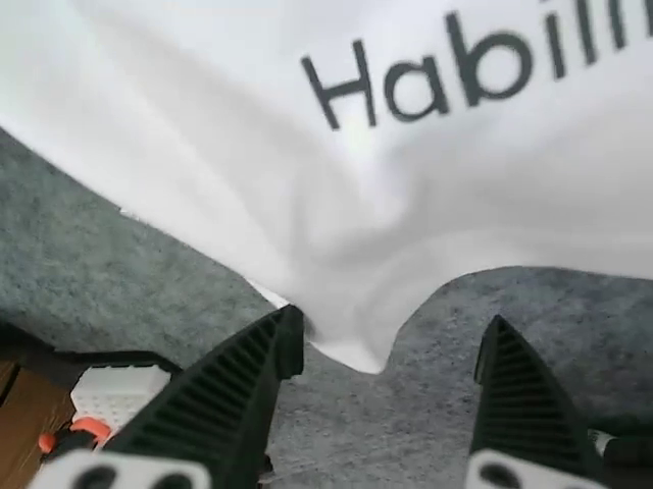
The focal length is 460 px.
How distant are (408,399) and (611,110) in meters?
0.155

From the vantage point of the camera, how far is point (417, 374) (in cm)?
20.2

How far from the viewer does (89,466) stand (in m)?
0.071

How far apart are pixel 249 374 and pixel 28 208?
0.134 meters

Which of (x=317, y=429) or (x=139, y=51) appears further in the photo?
(x=317, y=429)

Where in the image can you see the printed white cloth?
[347,234]

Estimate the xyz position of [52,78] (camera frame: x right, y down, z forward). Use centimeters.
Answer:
(-8.2, -4.8, 13.4)

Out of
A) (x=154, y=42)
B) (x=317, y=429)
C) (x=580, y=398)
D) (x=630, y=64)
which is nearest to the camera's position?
(x=630, y=64)

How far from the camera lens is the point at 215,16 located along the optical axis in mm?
114

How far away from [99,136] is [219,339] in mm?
107

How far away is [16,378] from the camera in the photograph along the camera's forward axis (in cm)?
28.0

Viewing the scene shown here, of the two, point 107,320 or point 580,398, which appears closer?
point 580,398

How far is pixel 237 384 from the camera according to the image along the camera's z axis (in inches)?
3.81

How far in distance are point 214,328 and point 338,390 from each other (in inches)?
2.63

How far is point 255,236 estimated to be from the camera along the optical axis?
15.4cm

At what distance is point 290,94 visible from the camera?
0.117 m

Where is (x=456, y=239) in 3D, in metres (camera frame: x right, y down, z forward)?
(0.038, -0.002, 0.144)

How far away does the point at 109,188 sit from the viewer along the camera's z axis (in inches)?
6.01
